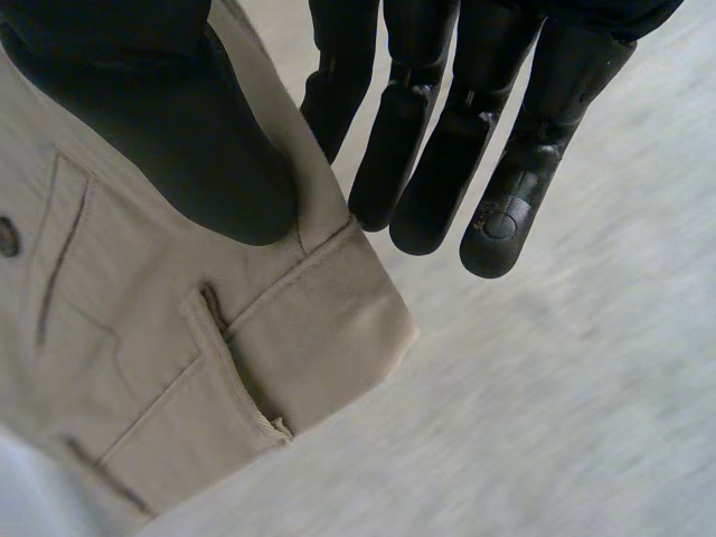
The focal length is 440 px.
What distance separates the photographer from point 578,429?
50.8 cm

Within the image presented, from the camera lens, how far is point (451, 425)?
50.8 centimetres

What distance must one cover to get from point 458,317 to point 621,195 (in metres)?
0.272

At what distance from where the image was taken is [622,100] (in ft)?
1.959

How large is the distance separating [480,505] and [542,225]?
34.1 centimetres

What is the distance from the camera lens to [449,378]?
51.9 cm

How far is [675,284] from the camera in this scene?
1.788 feet

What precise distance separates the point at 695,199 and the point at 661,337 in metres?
0.190

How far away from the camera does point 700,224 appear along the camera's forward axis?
1.841 ft

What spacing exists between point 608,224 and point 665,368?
0.187 m

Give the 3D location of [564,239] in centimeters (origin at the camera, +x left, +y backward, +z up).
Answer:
(-26.7, -55.7, 3.2)

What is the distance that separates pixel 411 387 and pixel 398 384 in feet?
0.049

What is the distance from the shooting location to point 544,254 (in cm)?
55.2

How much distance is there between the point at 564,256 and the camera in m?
0.552

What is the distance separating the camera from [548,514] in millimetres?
488

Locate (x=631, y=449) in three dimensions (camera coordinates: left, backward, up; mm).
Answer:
(-320, -504, -213)

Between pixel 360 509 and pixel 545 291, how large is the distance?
0.336 metres

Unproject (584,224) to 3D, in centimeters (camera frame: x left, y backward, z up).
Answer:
(-29.5, -56.1, 5.2)
